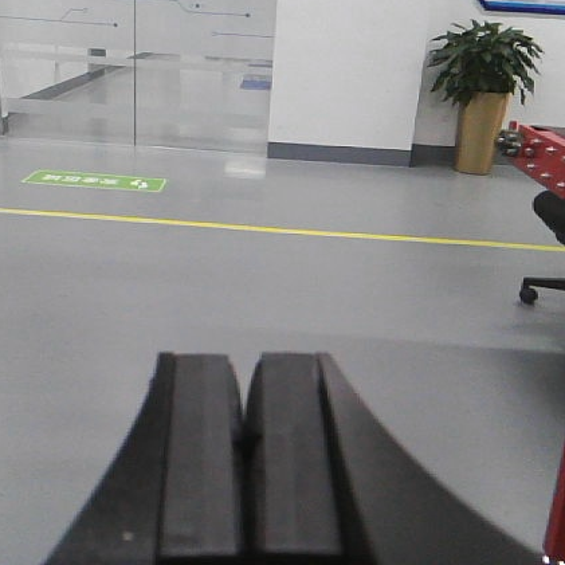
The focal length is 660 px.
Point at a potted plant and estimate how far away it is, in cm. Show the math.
Pixel: (487, 58)
Endpoints: (457, 169), (493, 23)
Size in the image = sqrt((493 - 457)^2 + (169 - 23)^2) = 150 px
Actual size: about 91.6 cm
Distance = focal length * actual size / size in the image = 660 * 91.6 / 150 = 403.0 cm
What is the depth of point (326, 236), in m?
2.959
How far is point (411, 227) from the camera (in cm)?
314.4
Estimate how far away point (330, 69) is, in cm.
419.9
